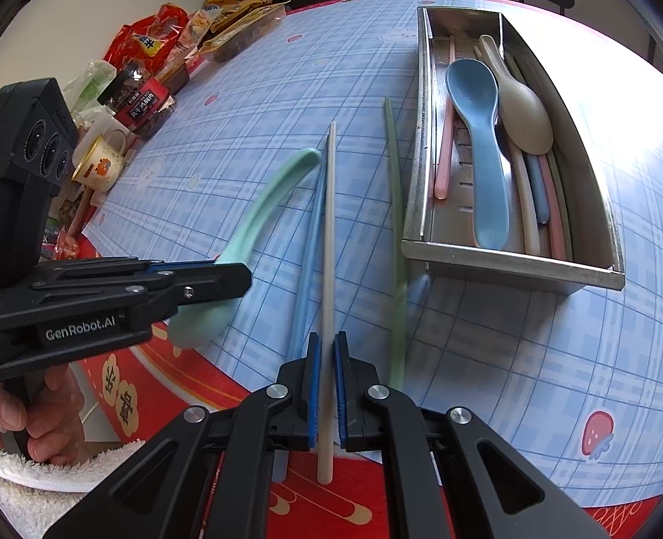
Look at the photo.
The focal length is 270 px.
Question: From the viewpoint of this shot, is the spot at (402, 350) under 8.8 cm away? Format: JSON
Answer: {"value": false}

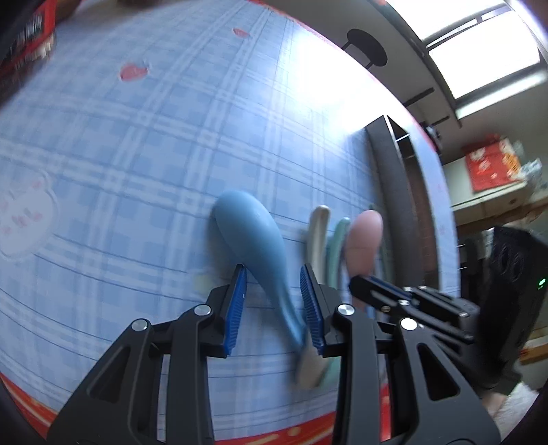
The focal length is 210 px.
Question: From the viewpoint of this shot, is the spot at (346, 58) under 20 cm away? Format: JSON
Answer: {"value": false}

